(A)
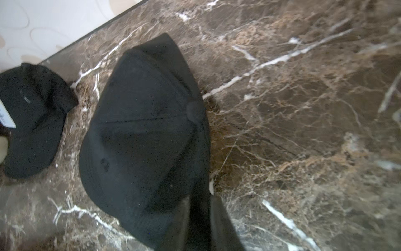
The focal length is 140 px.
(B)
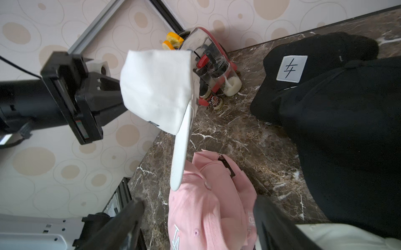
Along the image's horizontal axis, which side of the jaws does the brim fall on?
right
